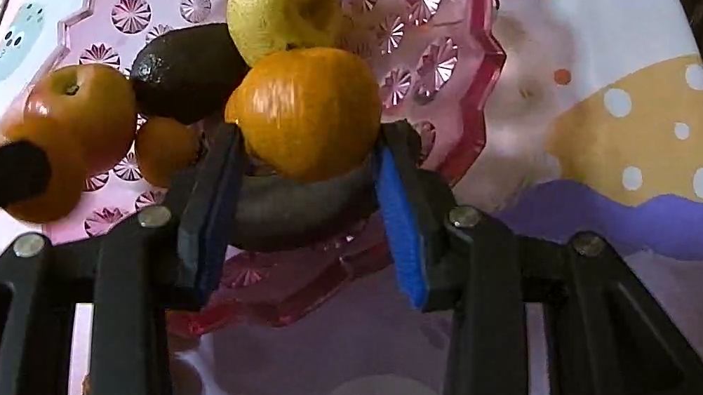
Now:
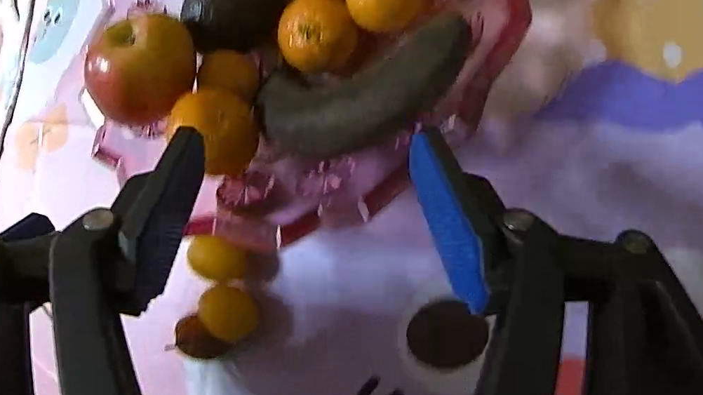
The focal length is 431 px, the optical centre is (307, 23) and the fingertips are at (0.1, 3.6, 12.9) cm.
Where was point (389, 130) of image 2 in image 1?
[320, 234]
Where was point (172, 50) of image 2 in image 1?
[114, 107]
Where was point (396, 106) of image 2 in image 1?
[332, 208]
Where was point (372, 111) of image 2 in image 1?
[306, 210]
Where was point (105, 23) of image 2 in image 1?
[55, 64]
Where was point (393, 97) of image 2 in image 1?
[330, 199]
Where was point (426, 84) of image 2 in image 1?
[366, 191]
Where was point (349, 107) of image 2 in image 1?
[281, 205]
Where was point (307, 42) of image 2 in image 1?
[253, 125]
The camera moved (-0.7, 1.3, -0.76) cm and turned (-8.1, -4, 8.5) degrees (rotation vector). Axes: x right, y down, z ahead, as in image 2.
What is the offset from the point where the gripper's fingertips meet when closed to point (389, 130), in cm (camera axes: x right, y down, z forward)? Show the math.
Same point in image 1: (320, 234)
Lens distortion: too large to triangulate
Depth by eye ≈ 16.4 cm
Right of the camera ≈ 3.2 cm
Down from the camera ≈ 4.2 cm
From the fingertips = (right, down, depth) - fingertips = (3.2, 4.2, 16.4) - (0.1, 3.6, 12.9) = (3.1, 0.6, 3.5) cm
Between the fingers? no
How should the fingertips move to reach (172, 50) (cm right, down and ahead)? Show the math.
Same point in image 1: (114, 107)
Lens distortion: too large to triangulate
Depth by eye ≈ 21.6 cm
Right of the camera ≈ -7.0 cm
Down from the camera ≈ 1.4 cm
From the fingertips = (right, down, depth) - fingertips = (-7.0, 1.4, 21.6) - (0.1, 3.6, 12.9) = (-7.1, -2.2, 8.7) cm
Between the fingers? no
